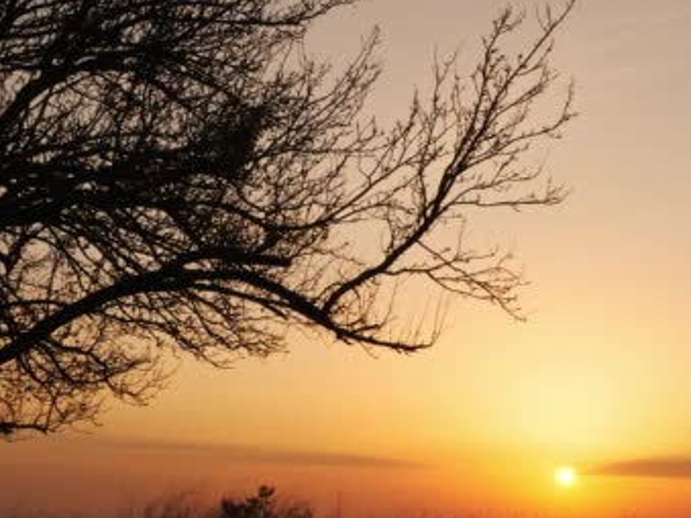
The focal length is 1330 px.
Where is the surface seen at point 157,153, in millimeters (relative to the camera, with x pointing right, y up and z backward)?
(-2183, 1222, -15435)

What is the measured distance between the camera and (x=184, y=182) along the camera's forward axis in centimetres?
1566

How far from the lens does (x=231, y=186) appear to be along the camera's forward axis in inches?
625

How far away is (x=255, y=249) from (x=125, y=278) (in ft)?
5.19

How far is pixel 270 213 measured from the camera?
15.8 metres

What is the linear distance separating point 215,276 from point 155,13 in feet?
10.9

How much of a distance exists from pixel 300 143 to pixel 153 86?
1.93 metres

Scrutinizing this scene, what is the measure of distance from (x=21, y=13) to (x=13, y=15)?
127 mm

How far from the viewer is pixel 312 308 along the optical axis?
52.1ft

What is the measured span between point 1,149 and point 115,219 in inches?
64.0

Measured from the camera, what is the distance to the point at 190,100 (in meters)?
16.1

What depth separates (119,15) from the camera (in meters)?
16.0

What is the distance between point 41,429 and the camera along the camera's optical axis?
1757 centimetres

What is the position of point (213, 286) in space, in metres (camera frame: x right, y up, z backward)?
(-1.58, -0.33, -15.83)

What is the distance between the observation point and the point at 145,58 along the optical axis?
16.1 m

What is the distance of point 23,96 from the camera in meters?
16.0

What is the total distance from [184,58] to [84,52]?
1.20m

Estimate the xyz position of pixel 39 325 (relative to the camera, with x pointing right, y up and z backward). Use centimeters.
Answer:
(-362, -78, -1561)
